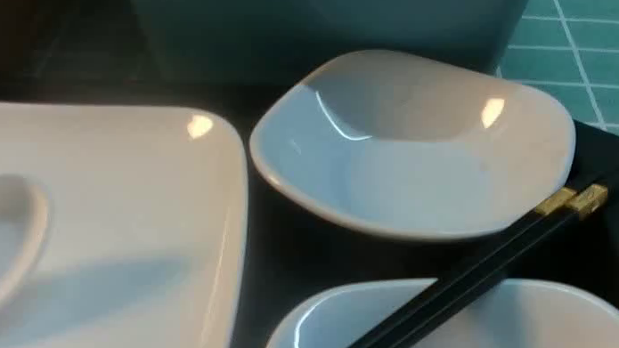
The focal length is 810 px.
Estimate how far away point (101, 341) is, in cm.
27.0
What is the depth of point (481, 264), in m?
0.27
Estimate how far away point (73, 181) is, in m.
0.32
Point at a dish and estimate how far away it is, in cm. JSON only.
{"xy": [411, 145], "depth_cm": 37.4}
